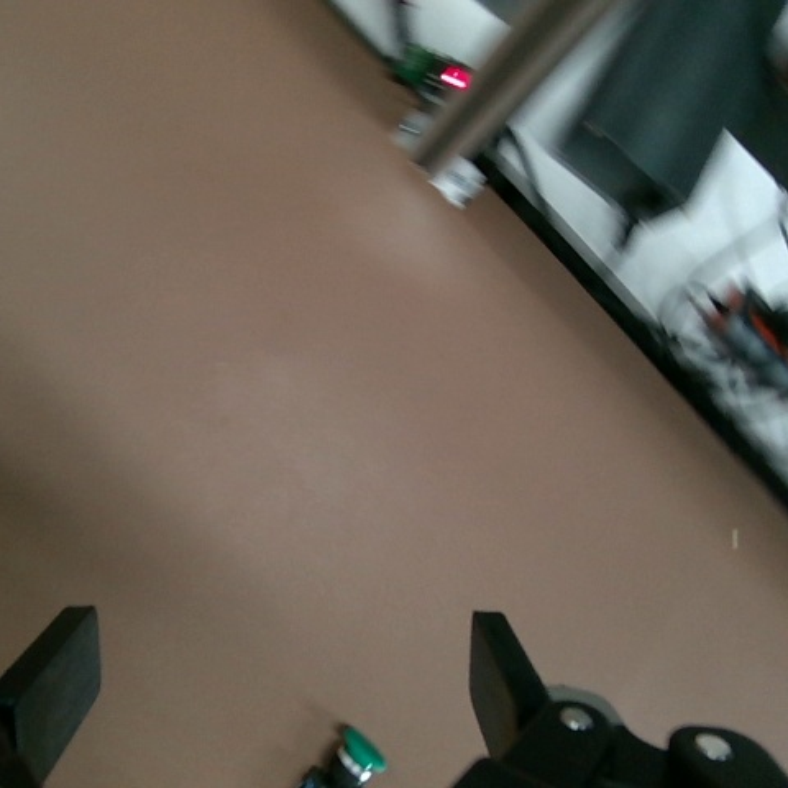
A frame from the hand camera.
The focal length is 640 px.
(1) Tell me the along-axis distance from the gripper's tips to the green cap near x=361, y=754. (Unit: m) A rough figure will do.
Solution: 0.27 m
(2) Side offset from my fingertips to the green cap near x=361, y=754? (Unit: m) A rough figure will do.
Solution: 0.03 m to the right
(3) How far above or below the gripper's pointing line does the green cap near x=361, y=754 sit in the in-hand camera? (Unit: m) A rough figure will do.
Solution: 0.23 m down
